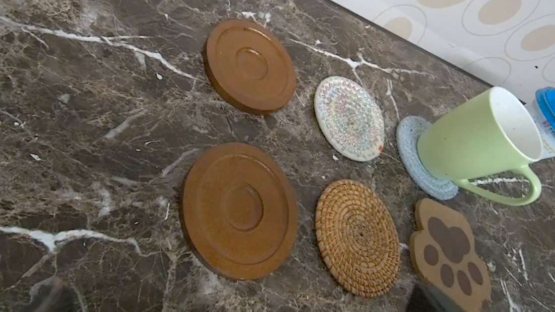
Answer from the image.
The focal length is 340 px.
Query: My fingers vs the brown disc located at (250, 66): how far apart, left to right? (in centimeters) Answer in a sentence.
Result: Laterally, the brown disc located at (250, 66) lies away from the gripper tips by 1.3 cm right.
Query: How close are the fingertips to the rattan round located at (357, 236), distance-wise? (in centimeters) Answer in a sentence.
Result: From the fingertips, the distance to the rattan round located at (357, 236) comes to 27.8 cm.
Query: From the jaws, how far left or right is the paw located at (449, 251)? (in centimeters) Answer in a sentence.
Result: In the left-right direction, the paw located at (449, 251) is displaced from the claw by 23.9 cm right.
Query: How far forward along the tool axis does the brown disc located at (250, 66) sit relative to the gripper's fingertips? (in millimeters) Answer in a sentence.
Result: Projected onto the approach axis, the distance from the fingertips to the brown disc located at (250, 66) comes to 292 mm.
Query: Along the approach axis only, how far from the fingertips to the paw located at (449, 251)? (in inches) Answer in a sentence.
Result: The paw located at (449, 251) lies ahead of the gripper tips, along the gripper axis, by 8.5 in.
